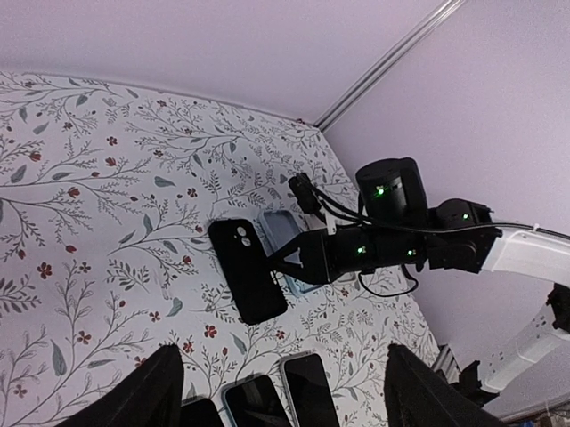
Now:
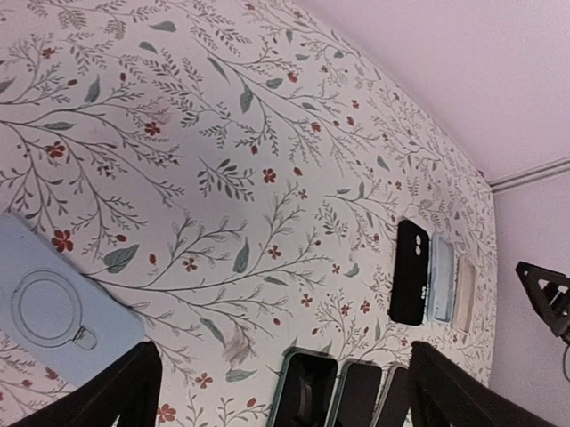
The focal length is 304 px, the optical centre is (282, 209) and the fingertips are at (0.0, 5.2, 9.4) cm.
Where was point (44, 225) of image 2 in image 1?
out of view
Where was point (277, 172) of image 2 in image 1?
[50, 261]
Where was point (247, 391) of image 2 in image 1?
out of view
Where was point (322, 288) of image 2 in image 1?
[150, 342]
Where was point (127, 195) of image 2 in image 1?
out of view
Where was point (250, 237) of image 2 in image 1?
[55, 337]
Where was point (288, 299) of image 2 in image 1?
[121, 372]
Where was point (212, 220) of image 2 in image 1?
[15, 342]
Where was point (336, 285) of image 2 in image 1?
[163, 331]
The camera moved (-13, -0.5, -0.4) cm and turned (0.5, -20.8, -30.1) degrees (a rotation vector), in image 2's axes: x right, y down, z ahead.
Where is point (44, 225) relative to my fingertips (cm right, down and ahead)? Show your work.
Match in image 1: out of view, so can't triangulate
Depth by eye ~ 18.6 cm
Right of the camera ~ -18.5 cm
Down from the camera ~ 1.3 cm
From the fingertips = (right, down, depth) - fingertips = (-18.5, 1.3, 18.6) - (0.0, 5.2, 9.4) = (-18.5, -3.9, 9.2) cm
Between the fingers? no
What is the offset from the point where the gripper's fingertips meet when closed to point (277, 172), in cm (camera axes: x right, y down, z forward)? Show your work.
Match in image 1: (50, 261)
Lens distortion: too large to triangulate
Depth by eye ~ 32.3 cm
Right of the camera = (x - centre x) * depth / focal length = (277 - 282) * 32.3 / 304 = -0.5 cm
Down from the camera = (y - centre y) * depth / focal length = (172 - 209) * 32.3 / 304 = -3.9 cm
From the fingertips = (right, down, depth) - fingertips = (-0.5, -3.9, 32.3) - (0.0, 5.2, 9.4) = (-0.5, -9.1, 22.9) cm
Between the fingers? no
